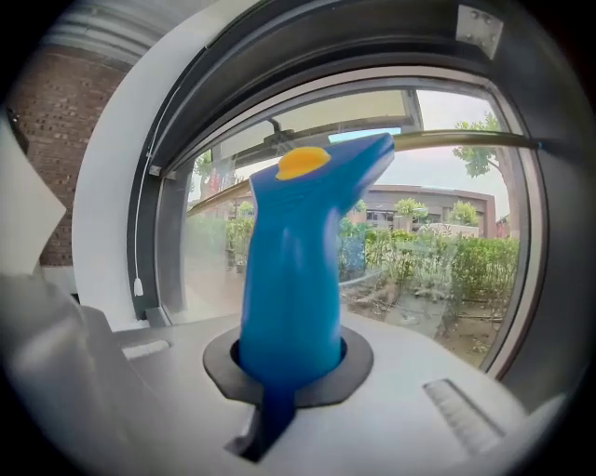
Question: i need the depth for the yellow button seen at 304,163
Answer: 7.0 cm.

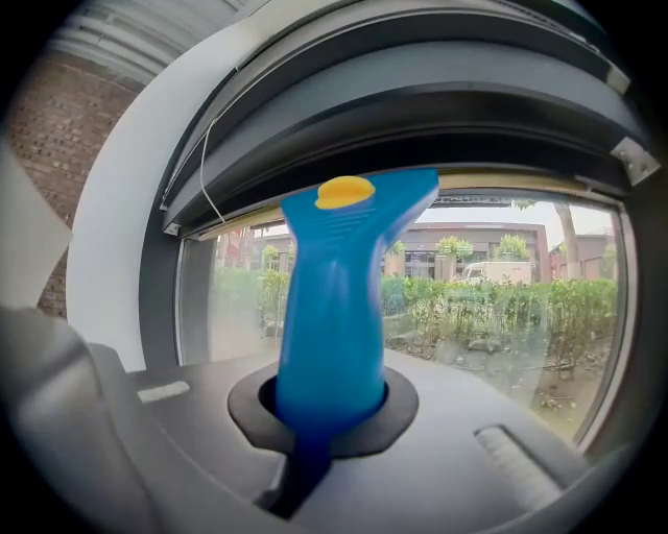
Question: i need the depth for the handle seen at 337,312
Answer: 4.9 cm.

